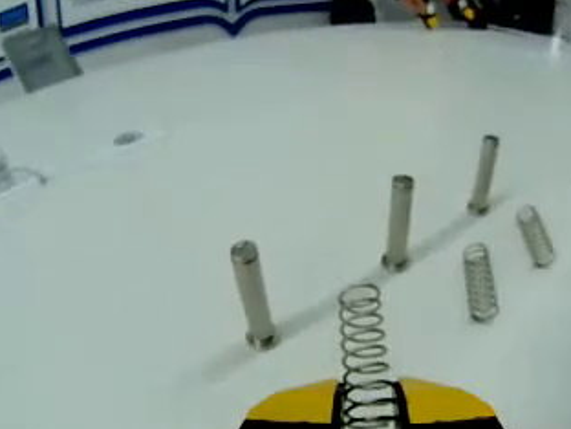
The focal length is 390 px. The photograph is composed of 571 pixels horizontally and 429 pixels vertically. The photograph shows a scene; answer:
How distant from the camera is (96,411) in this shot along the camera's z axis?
155 millimetres

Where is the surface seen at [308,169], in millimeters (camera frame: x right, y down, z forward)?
(19, -39, 333)

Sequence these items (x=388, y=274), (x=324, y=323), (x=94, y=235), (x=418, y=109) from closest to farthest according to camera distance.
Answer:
(x=324, y=323), (x=388, y=274), (x=94, y=235), (x=418, y=109)

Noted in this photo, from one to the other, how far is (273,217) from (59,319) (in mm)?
164

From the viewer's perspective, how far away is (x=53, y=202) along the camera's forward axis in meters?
0.326

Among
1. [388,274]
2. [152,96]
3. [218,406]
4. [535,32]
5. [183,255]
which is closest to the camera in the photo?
[218,406]

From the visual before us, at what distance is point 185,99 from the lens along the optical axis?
0.544 meters

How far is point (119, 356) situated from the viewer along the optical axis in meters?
0.183

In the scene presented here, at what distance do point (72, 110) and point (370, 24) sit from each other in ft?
3.517

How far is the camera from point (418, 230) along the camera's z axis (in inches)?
9.83

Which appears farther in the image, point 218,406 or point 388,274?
point 388,274

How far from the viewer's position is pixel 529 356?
154mm

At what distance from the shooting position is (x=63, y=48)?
52.60 inches

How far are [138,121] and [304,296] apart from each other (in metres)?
0.383

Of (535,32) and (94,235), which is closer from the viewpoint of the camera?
(94,235)

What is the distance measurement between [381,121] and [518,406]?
34.4cm

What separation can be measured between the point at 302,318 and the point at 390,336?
4.7 cm

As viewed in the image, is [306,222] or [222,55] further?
[222,55]

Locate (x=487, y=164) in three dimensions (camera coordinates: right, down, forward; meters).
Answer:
(0.137, -0.034, 0.237)

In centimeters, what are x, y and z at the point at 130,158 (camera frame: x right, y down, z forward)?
(-16.6, -5.6, 38.6)

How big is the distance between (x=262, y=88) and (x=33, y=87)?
1017mm

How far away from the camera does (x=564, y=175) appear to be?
0.293 m

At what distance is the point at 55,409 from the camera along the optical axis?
0.154 meters
